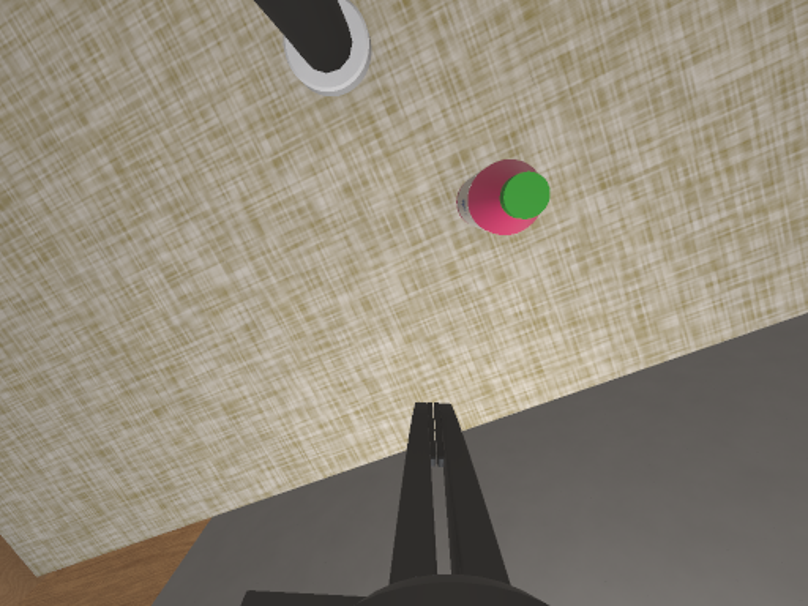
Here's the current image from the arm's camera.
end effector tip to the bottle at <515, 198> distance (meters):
0.150
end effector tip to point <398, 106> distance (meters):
0.355
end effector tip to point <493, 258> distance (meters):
0.306
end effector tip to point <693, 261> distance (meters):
0.430
